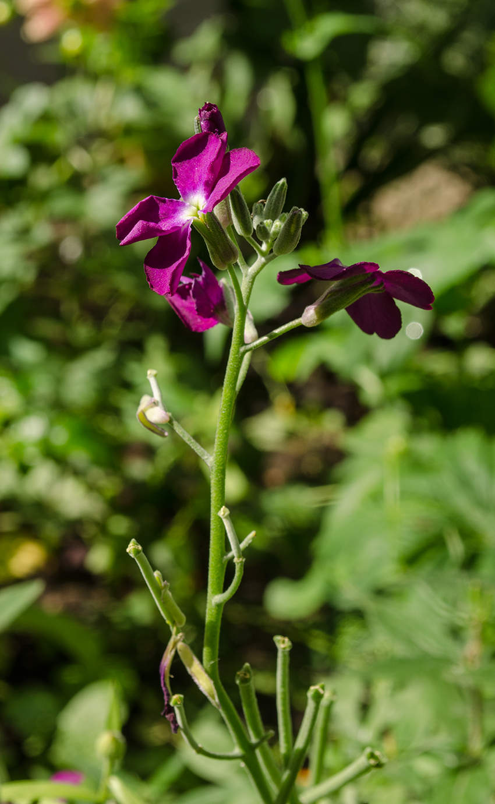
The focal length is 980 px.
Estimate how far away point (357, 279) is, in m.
0.15
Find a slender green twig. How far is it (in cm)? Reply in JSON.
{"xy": [283, 697], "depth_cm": 17.0}
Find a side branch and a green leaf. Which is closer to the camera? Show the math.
Side branch: pixel (174, 421), depth ≈ 15.7 cm
Green leaf: pixel (326, 32), depth ≈ 40.6 cm
Compare the depths: 15.7 < 40.6
Closer: side branch
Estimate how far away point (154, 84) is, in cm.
53.8
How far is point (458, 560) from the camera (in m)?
0.30
